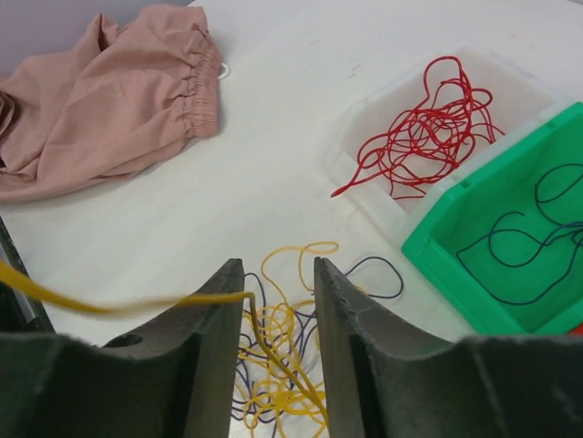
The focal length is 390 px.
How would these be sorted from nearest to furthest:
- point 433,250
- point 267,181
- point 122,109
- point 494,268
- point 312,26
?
point 433,250 < point 494,268 < point 267,181 < point 122,109 < point 312,26

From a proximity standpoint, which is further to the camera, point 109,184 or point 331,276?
point 109,184

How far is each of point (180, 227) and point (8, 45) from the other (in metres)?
0.399

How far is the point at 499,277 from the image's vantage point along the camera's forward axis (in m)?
0.338

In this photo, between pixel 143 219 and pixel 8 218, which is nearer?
pixel 143 219

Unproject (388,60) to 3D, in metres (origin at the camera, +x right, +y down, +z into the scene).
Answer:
(0.122, -0.200, 0.499)

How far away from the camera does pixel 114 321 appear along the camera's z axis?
39.0 cm

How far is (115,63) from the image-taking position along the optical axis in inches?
18.79

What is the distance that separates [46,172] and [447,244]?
18.43 inches

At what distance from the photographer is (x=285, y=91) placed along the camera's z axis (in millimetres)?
505

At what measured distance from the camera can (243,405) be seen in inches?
12.95

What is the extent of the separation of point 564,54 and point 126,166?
0.524 meters

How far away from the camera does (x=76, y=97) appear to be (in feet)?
1.536

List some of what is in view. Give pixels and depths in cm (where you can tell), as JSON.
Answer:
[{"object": "green plastic bin", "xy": [444, 228], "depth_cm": 32.9}, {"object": "clear plastic bin", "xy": [526, 87]}, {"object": "crumpled pink cloth", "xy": [79, 119], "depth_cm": 47.7}]

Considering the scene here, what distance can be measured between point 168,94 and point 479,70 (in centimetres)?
34.7

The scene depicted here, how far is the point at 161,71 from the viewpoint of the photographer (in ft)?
1.598

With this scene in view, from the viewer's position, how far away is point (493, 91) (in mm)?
368

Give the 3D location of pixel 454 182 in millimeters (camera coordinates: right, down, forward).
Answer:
(126, -28, 309)
